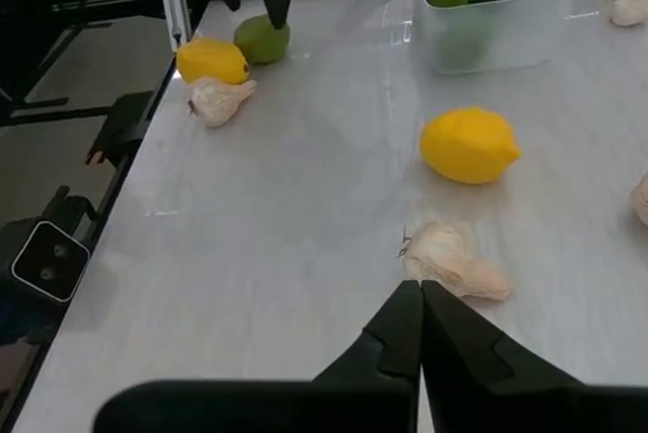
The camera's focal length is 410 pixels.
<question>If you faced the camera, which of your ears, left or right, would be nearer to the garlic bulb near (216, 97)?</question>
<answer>right</answer>
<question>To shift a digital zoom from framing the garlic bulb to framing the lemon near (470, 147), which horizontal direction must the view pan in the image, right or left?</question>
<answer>right</answer>
